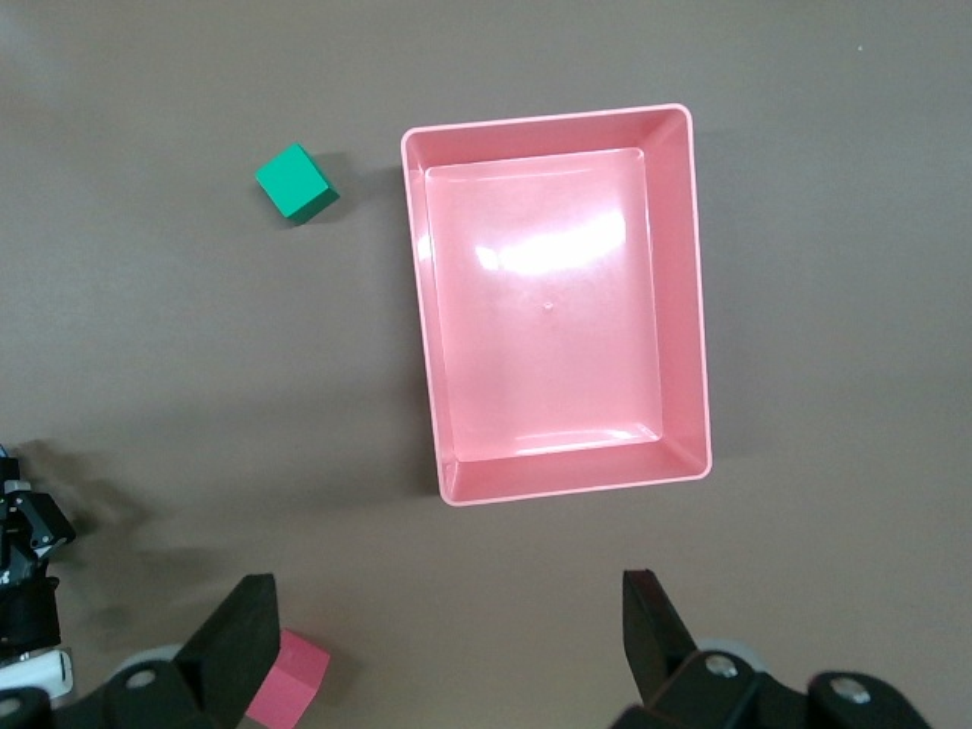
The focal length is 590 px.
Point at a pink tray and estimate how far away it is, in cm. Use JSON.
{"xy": [555, 224], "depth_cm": 58.2}
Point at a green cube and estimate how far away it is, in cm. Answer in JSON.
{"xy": [292, 178], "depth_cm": 52.4}
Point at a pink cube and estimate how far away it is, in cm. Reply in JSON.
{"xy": [292, 684], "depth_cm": 57.2}
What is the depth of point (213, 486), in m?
0.604
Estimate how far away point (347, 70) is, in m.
0.557
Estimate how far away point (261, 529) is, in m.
0.612
